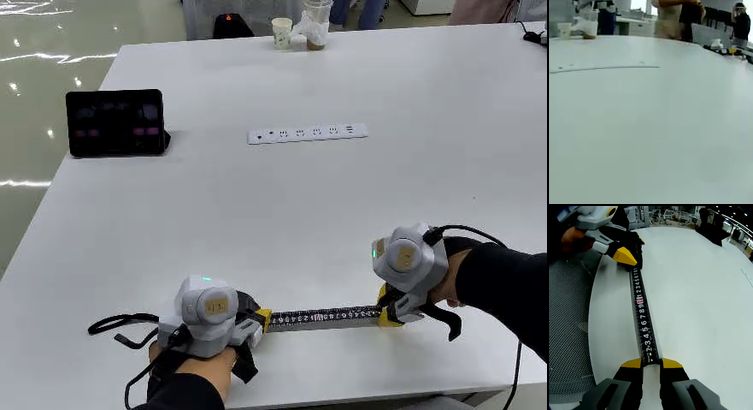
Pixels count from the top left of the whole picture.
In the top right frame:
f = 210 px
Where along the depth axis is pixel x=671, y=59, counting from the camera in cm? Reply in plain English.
By my estimate, pixel x=671, y=59 is 75.3 centimetres from the camera.
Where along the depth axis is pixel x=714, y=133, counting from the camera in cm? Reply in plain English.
By my estimate, pixel x=714, y=133 is 32.4 centimetres from the camera.
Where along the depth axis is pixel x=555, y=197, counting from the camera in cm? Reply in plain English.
By my estimate, pixel x=555, y=197 is 15.8 centimetres from the camera.
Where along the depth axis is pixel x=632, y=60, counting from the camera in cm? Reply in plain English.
By my estimate, pixel x=632, y=60 is 63.1 centimetres from the camera.
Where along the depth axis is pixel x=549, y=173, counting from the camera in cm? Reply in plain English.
By my estimate, pixel x=549, y=173 is 18.2 centimetres from the camera.
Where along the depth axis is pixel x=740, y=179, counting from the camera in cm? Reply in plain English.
By my estimate, pixel x=740, y=179 is 23.5 centimetres from the camera.
